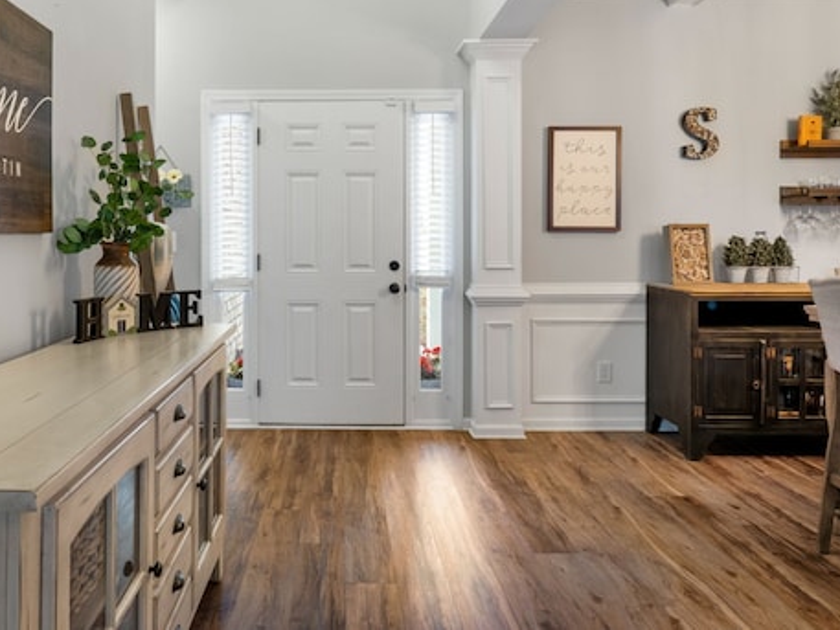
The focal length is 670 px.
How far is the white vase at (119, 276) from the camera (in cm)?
220.9
